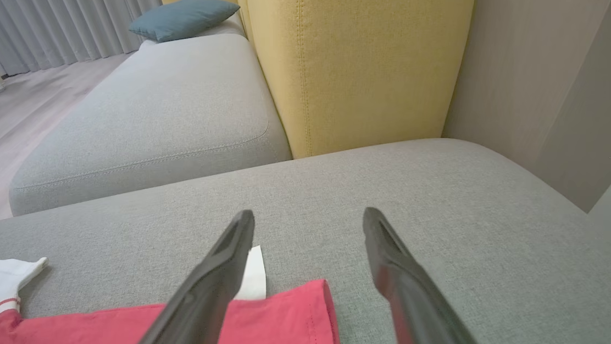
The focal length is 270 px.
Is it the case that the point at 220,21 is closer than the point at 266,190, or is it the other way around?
the point at 266,190

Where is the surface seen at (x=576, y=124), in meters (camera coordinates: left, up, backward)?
(-0.373, 0.066, -0.364)

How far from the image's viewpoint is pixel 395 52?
1.405 feet

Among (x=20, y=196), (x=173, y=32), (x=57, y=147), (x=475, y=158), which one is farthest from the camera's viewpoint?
(x=173, y=32)

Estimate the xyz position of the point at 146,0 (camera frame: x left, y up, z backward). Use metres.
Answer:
(1.673, 1.809, -2.942)

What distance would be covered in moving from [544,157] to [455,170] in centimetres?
16.4

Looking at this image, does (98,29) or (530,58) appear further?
(98,29)

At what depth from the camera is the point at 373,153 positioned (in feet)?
1.328

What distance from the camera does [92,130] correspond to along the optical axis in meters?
0.566

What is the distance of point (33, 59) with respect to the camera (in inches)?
115.52

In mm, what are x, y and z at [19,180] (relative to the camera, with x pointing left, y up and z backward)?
(538, -15, -486)

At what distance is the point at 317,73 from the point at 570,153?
398 mm

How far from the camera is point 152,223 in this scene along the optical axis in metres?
0.297

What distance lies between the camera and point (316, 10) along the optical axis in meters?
0.387

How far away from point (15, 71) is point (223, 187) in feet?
13.862

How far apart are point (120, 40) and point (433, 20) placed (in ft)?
12.047

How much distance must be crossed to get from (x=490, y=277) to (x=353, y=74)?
335 mm

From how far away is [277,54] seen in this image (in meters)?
0.502

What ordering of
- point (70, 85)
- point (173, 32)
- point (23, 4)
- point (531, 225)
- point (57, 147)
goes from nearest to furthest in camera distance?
point (531, 225) < point (57, 147) < point (173, 32) < point (70, 85) < point (23, 4)

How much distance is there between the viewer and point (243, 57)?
99.0 cm

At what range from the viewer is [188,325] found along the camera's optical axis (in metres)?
0.060

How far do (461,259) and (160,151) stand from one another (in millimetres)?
513

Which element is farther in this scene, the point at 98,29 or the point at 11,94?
the point at 98,29
